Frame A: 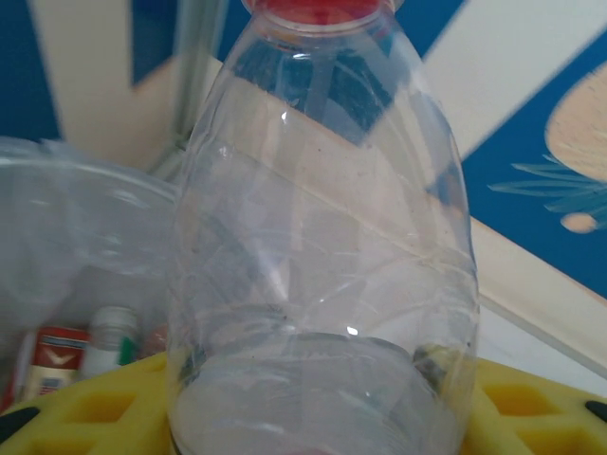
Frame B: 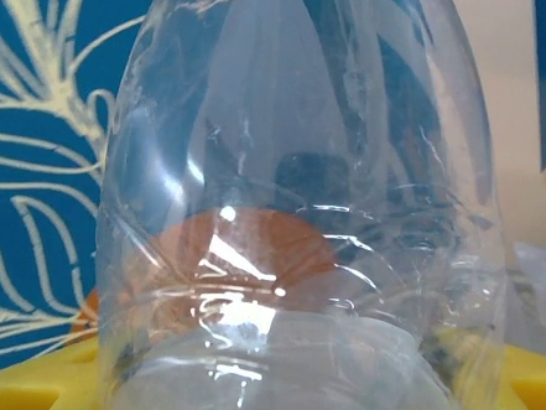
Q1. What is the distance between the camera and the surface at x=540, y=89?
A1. The camera is 35 cm from the surface at x=540, y=89.

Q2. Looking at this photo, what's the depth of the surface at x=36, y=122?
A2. I'd estimate 15 cm.

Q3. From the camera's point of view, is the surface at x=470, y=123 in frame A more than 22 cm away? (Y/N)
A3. Y

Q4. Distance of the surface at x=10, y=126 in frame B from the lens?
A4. 15 cm, roughly.

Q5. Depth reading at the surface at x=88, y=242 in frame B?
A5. The depth is 18 cm.

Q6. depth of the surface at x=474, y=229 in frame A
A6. 59 cm.

